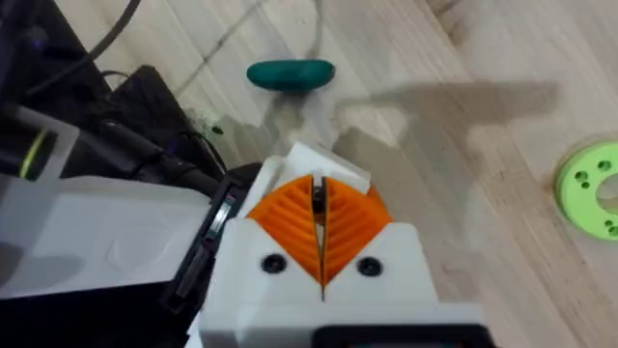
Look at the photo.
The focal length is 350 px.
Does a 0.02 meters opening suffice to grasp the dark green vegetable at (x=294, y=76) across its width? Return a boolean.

False

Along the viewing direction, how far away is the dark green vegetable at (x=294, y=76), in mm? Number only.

346

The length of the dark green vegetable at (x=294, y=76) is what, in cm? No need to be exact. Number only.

9

